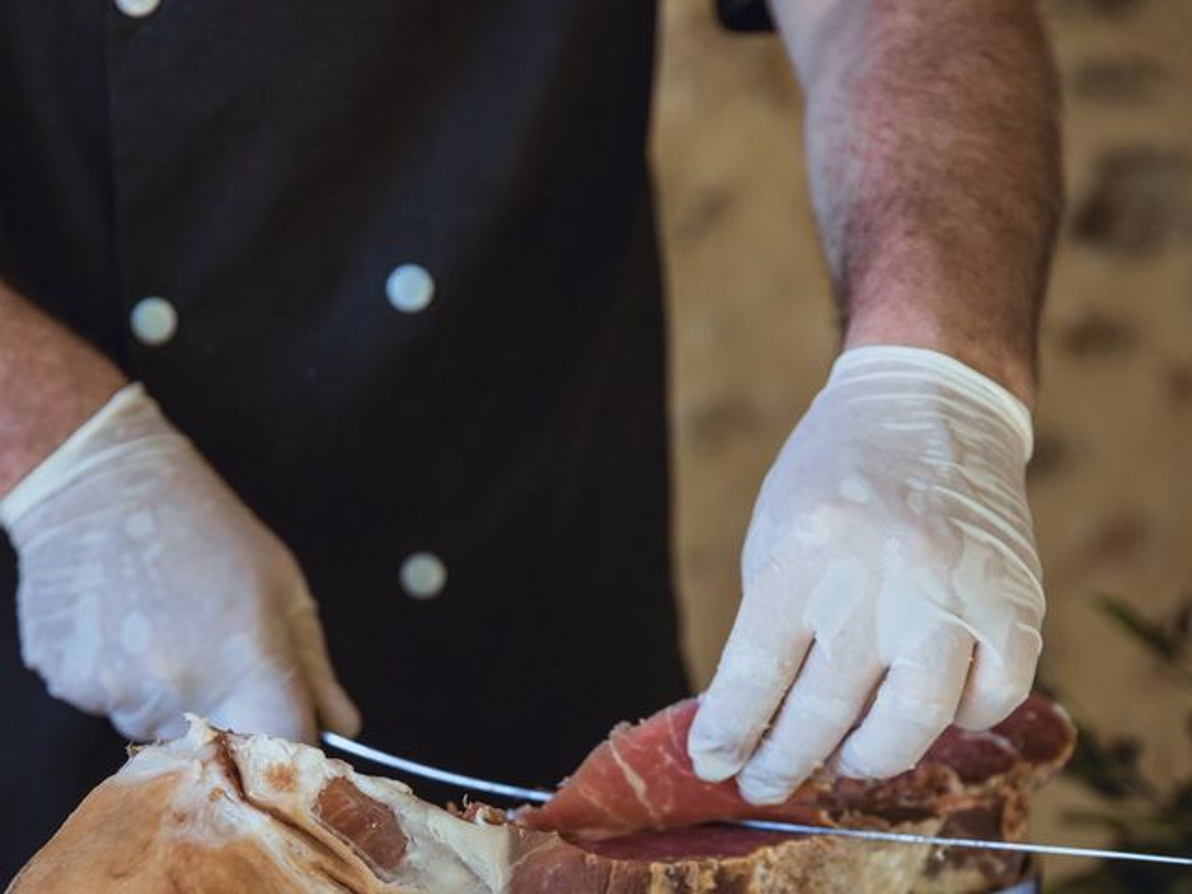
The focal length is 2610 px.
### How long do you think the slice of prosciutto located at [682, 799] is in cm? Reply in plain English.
It's 19.2 centimetres long.

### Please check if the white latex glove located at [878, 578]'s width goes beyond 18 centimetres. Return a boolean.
False

